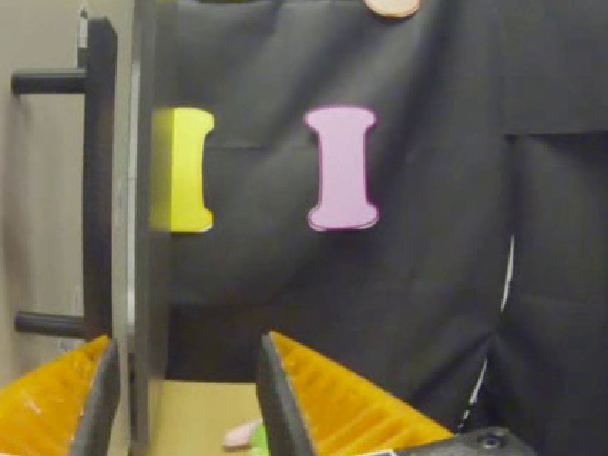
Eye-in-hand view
The range from the camera to the door located at column 24, row 113 is 127 mm.
The range from the camera to the point at column 153, row 14 is 412 mm.
The range from the camera to the point at column 540, row 334 is 1019 mm.
The range from the camera to the point at column 237, row 252 is 1035 mm.
The range from the camera to the point at column 289, row 2 is 955 mm.
The range from the camera to the point at column 295, row 146 is 1014 mm.
The point at column 402, row 148 lies at roughly 1043 mm from the camera.
Relative to the camera, the point at column 504, row 81 sits at a depth of 1045 mm.
